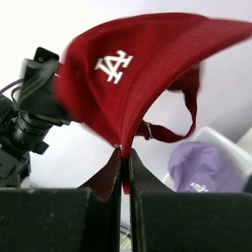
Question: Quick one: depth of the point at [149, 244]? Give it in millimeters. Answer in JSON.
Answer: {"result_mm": 30}

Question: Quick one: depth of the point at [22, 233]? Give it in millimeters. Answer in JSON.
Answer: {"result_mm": 30}

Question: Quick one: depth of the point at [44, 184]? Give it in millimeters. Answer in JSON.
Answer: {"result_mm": 772}

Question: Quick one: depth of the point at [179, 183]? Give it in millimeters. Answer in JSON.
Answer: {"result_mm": 581}

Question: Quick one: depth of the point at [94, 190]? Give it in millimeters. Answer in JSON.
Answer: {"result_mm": 76}

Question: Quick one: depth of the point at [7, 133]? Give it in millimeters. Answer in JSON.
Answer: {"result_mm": 337}

